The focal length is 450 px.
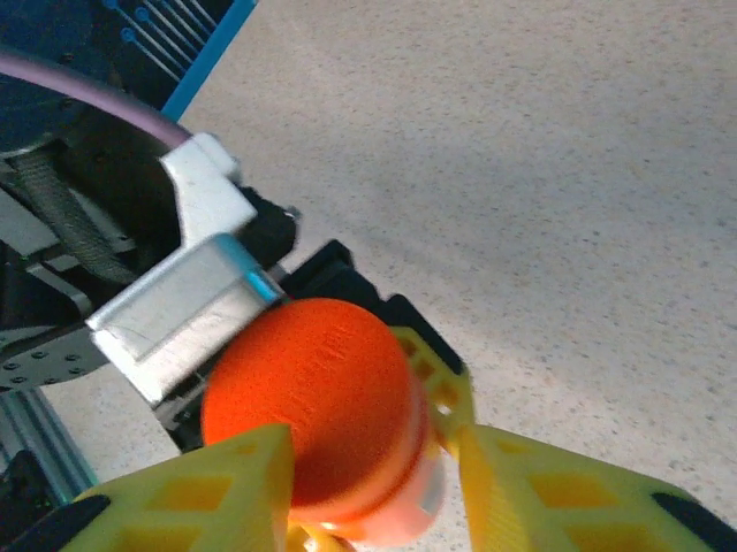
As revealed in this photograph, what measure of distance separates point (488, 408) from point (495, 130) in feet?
0.827

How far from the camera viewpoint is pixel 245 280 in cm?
11.1

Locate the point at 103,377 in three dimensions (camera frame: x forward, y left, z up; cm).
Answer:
(54.3, 32.5, -11.8)

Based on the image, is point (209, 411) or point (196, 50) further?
point (196, 50)

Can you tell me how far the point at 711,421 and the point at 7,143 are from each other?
1.230 feet

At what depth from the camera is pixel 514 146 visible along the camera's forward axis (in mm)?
404

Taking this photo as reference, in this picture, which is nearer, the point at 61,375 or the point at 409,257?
the point at 61,375

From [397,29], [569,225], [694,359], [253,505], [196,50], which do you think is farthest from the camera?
[196,50]

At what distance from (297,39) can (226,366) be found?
24.30 inches

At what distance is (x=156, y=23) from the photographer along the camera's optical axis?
0.674 metres

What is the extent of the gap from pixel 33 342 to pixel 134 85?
61.4cm

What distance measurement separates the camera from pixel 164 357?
104mm

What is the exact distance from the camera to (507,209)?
0.386 m

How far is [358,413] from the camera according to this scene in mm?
96

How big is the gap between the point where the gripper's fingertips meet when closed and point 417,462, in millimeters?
17

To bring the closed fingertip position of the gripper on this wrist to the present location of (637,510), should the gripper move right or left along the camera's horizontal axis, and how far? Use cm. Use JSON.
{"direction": "right", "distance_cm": 3.4}

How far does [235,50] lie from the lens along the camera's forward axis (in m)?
0.674

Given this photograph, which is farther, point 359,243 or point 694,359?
point 359,243

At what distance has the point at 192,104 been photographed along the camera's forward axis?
2.210 ft

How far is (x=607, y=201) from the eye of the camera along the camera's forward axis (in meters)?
0.351

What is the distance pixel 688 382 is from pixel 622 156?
179 mm

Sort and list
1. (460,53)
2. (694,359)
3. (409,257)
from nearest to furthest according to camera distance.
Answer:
(694,359)
(409,257)
(460,53)

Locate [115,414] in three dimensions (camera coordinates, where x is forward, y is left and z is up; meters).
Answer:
(0.512, 0.291, -0.154)

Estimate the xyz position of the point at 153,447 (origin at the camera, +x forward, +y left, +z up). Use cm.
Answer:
(46.9, 22.7, -17.6)

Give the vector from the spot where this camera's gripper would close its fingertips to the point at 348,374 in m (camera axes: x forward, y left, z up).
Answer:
(0.007, 0.006, 0.014)

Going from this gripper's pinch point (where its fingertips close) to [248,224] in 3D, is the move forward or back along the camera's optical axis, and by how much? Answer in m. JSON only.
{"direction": "forward", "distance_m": 0.032}
